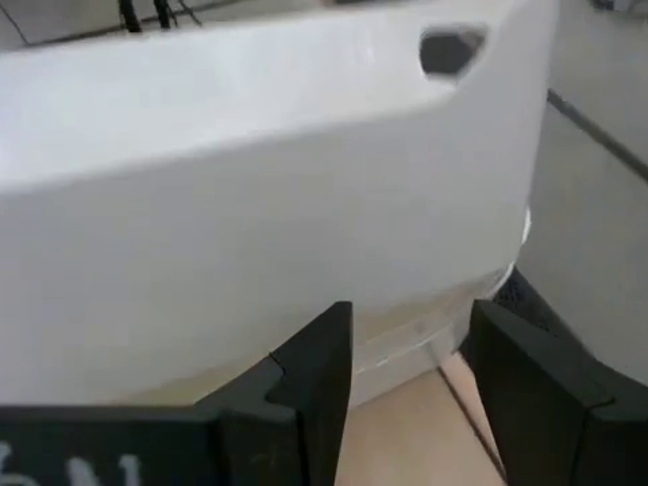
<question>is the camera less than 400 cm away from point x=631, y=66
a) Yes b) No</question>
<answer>a) Yes</answer>
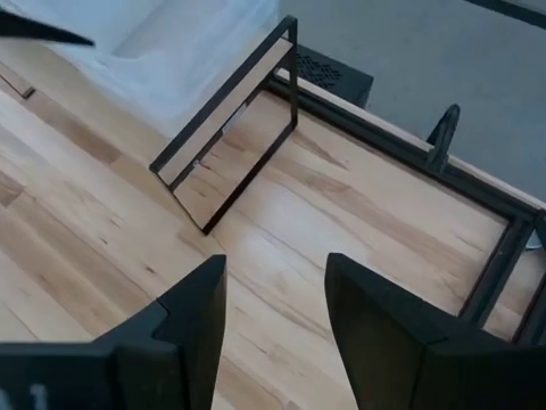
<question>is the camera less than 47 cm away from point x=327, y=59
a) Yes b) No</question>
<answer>b) No</answer>
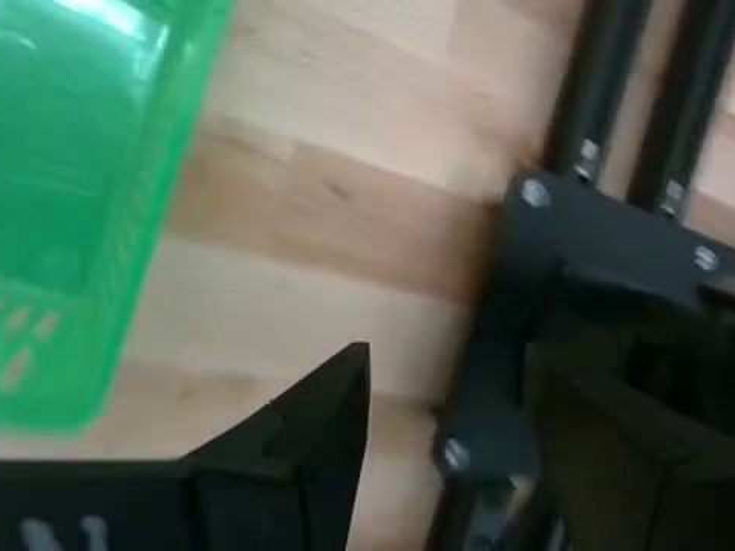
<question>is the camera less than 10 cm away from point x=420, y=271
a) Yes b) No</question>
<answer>b) No</answer>
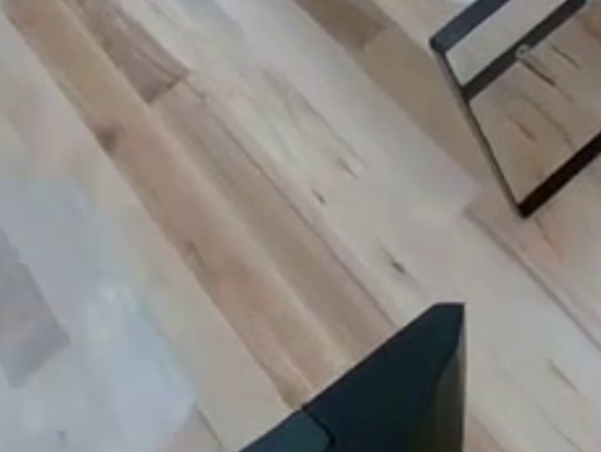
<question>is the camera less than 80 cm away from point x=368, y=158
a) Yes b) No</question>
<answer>a) Yes</answer>
